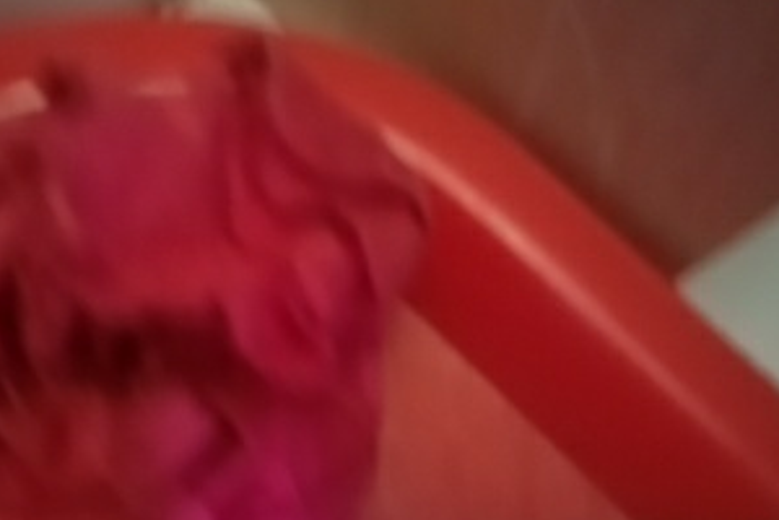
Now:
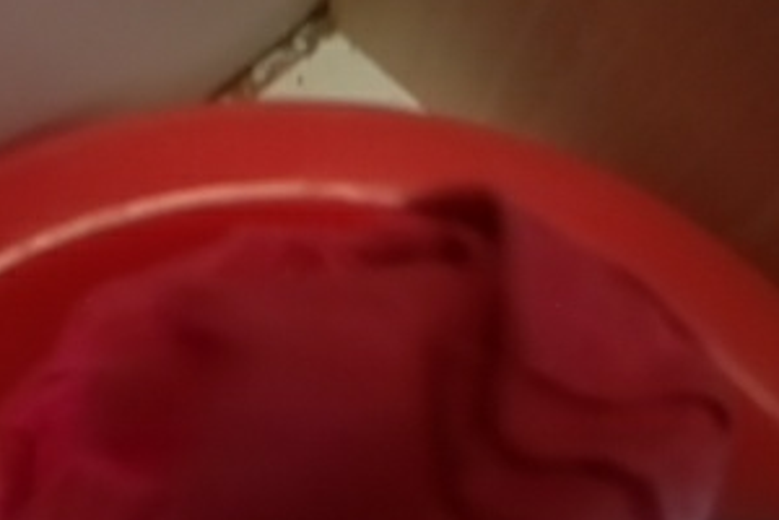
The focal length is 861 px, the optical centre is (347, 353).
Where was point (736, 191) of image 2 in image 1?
[503, 80]
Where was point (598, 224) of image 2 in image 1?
[391, 107]
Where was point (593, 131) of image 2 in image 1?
[405, 40]
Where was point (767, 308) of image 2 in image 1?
[523, 172]
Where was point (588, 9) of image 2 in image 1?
out of view
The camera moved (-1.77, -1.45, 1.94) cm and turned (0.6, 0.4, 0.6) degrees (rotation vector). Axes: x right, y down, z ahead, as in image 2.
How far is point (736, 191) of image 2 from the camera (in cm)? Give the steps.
Same point in image 1: (503, 80)
Lens distortion: small
Without the rotation = (503, 80) rotated by (-0.6, -0.4, -0.6) degrees = (493, 89)
Shift in x = 493 - 736 = -243 px
Pixels from centre = 493 - 347 = 146 px
Depth = (focal length × move right - pixels from centre × move ahead) / shift = (861 × (-1.77) - 146 × 1.94) / (-243) = (-1523.97 - 283.24) / (-243) = -1807.21 / (-243) = 7.4 cm
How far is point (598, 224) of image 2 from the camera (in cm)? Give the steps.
Same point in image 1: (391, 107)
Lens distortion: small
Without the rotation = (391, 107) rotated by (-0.6, -0.4, -0.6) degrees = (382, 116)
Shift in x = 382 - 598 = -216 px
Pixels from centre = 382 - 347 = 35 px
Depth = (focal length × move right - pixels from centre × move ahead) / shift = (861 × (-1.77) - 35 × 1.94) / (-216) = (-1523.97 - 67.9) / (-216) = -1591.87 / (-216) = 7.4 cm
